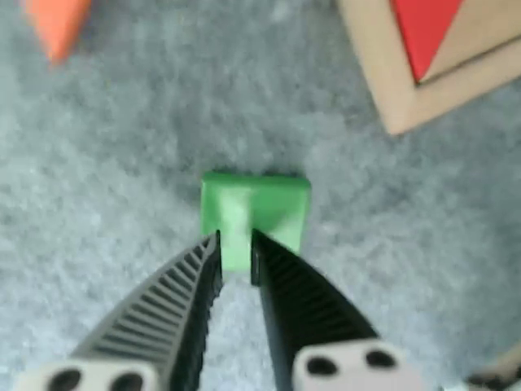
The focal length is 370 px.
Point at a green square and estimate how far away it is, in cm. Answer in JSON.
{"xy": [256, 204], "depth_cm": 12.2}
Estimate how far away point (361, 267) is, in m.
0.147
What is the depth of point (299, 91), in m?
0.112
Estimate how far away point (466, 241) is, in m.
0.145
